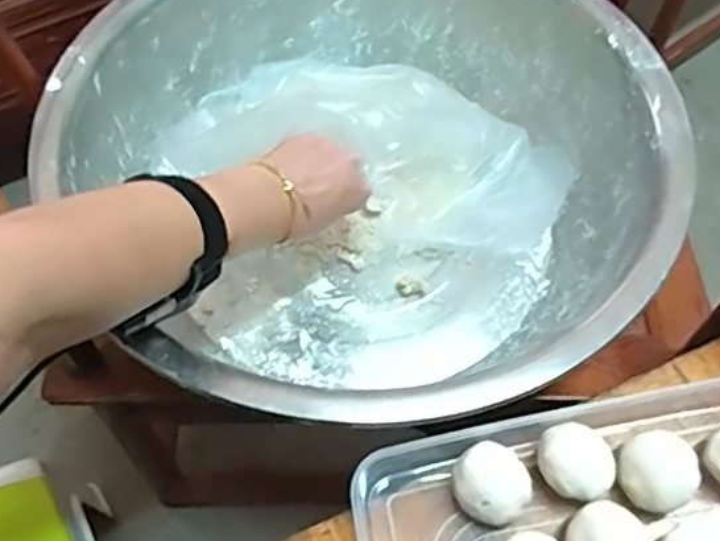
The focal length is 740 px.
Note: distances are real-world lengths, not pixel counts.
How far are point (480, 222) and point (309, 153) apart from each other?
0.515 ft

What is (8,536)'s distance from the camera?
0.732 metres

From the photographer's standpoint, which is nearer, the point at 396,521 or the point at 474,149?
the point at 396,521

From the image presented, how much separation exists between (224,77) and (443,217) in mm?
298

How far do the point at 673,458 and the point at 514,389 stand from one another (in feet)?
0.313

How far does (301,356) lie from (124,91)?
0.290m

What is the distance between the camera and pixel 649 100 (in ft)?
1.955

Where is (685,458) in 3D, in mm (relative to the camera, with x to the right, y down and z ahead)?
(187, 108, 439)

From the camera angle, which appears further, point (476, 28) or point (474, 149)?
point (476, 28)

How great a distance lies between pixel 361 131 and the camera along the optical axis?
0.554m

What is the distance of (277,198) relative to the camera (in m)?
0.511

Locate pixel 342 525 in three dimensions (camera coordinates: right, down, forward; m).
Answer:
(-0.011, 0.156, 0.458)

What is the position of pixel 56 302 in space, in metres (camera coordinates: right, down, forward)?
(-0.138, 0.015, 0.331)

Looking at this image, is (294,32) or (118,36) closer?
(118,36)

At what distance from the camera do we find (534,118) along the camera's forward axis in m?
0.736

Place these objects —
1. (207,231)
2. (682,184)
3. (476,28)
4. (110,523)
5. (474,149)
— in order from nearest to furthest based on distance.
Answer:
1. (207,231)
2. (682,184)
3. (474,149)
4. (476,28)
5. (110,523)

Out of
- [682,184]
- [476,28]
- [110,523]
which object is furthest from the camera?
[110,523]

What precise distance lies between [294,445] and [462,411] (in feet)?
1.747

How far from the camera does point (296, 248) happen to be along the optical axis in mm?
678

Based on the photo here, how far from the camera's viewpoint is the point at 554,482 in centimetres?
44.0

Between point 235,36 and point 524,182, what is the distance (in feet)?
1.092

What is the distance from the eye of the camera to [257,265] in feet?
2.200

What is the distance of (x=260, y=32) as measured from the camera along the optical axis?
29.53 inches
